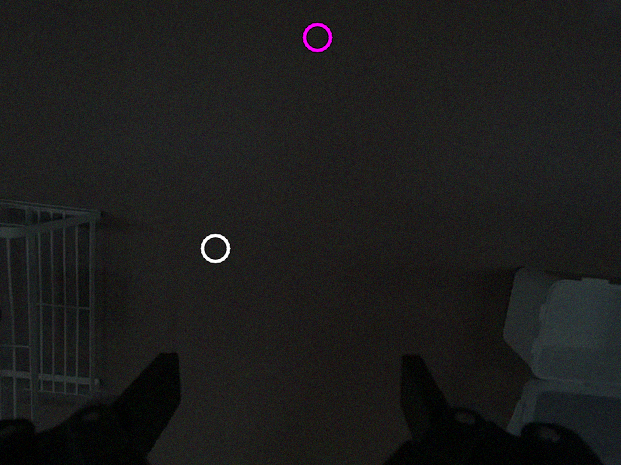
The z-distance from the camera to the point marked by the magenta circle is 56.2 cm.
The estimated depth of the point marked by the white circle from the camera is 61.5 cm.
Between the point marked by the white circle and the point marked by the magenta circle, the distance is 36.0 cm.
